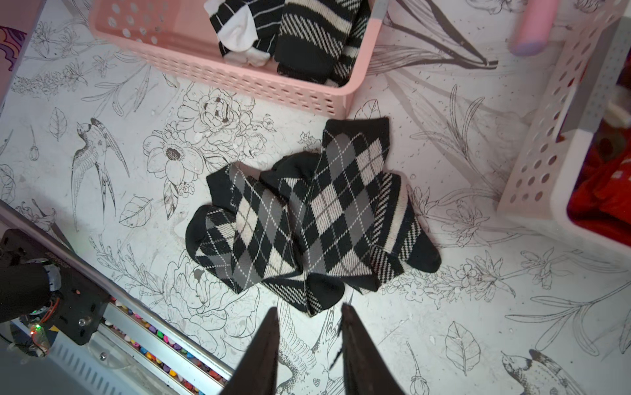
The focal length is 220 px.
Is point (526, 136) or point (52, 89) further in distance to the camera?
point (52, 89)

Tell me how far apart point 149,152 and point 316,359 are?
13.01 inches

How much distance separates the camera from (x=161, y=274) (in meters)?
0.294

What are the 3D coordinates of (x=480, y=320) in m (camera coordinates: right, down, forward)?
(0.178, 0.123, 0.229)

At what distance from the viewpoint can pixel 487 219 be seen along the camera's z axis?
0.234 meters

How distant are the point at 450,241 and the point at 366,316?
0.393 feet

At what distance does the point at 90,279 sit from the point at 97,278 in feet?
0.038

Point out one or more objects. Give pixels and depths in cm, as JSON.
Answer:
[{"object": "table", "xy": [477, 307], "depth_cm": 23.1}]

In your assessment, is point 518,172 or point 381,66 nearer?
point 518,172

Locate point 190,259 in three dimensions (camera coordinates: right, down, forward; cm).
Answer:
(-15.5, 8.0, 28.8)

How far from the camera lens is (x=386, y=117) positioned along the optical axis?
25.7 centimetres

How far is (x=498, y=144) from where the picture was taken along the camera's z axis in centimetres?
23.6

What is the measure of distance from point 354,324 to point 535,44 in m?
0.306

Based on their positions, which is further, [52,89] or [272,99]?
[52,89]

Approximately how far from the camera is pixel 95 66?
33.1cm

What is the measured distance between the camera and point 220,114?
0.292 metres

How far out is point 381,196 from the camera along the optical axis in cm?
23.9

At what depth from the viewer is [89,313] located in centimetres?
29.5
